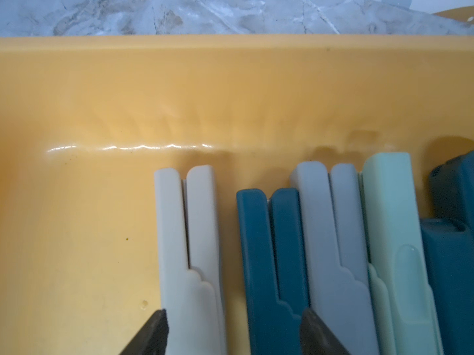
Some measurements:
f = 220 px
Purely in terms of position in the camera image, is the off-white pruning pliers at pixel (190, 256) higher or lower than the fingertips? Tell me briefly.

In the camera image, the off-white pruning pliers at pixel (190, 256) appears higher than the fingertips.

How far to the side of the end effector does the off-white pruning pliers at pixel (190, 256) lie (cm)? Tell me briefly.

About 2.6 centimetres left.

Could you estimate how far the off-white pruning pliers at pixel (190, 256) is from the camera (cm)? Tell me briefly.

Close to 12.4 centimetres.

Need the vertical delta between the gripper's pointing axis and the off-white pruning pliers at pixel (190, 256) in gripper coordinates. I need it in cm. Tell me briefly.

Moving 0.5 centimetres up aligns it.

